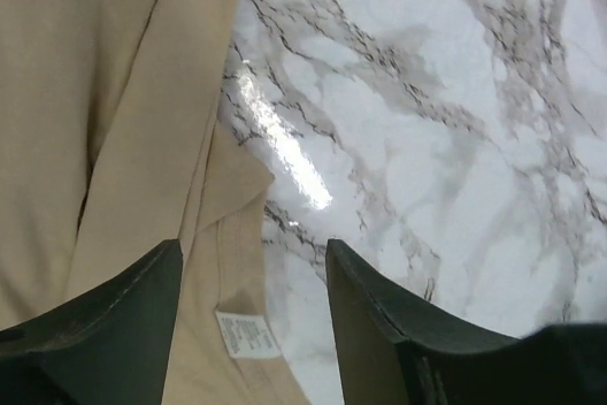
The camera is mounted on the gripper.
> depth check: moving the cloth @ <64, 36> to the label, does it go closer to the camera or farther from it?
farther
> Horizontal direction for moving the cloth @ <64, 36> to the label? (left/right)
right
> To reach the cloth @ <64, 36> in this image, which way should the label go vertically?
up
